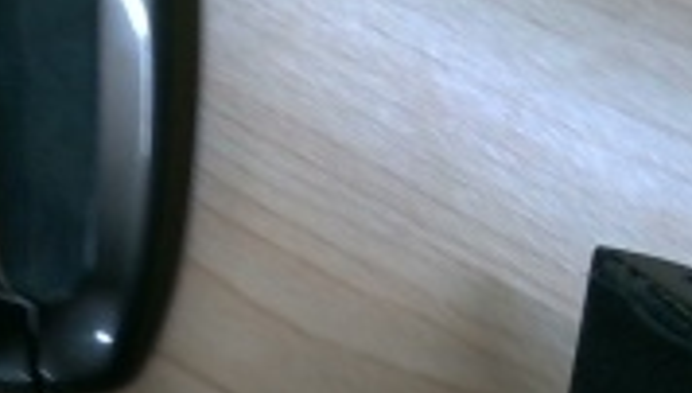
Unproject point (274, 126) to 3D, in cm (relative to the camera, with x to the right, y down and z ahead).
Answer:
(-1.0, -1.0, 12.0)

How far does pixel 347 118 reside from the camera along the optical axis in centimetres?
12.1

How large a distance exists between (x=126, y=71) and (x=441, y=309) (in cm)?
5.4

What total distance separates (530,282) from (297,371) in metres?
0.034

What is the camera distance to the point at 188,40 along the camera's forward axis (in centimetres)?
10.6

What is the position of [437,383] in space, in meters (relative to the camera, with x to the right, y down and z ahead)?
(0.012, 0.026, 0.120)

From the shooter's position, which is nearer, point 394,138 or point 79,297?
point 79,297

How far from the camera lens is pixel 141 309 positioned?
103mm

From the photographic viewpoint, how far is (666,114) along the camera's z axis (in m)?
0.127

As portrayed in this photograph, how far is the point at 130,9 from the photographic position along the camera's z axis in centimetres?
10.0

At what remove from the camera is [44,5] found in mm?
108

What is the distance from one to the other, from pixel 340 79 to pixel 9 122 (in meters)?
0.046

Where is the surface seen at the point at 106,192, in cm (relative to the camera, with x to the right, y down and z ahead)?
(-2.9, -0.1, 10.0)

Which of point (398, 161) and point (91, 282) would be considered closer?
point (91, 282)

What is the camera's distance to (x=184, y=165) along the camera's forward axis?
10.7cm

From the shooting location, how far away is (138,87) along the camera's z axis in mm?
100

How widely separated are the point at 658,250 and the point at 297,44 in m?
0.057

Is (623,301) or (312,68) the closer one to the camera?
(623,301)

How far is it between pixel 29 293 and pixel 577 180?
0.075 meters

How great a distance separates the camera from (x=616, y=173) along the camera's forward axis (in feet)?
0.411
